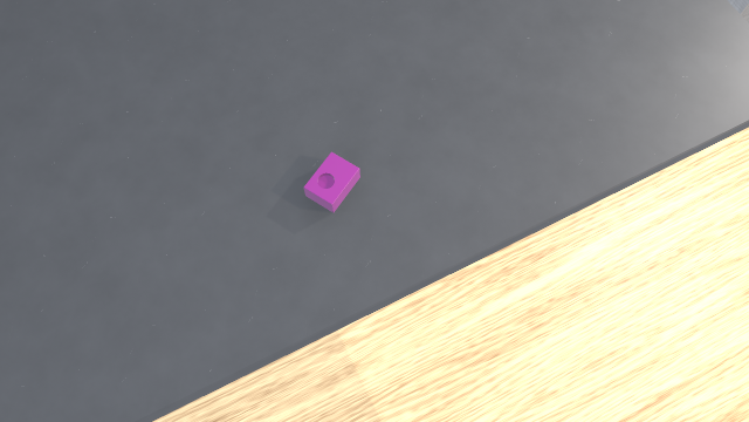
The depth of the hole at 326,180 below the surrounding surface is 0.006 metres.
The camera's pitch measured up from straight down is 24 degrees.
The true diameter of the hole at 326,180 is 0.022 metres.
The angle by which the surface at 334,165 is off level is 0 degrees.
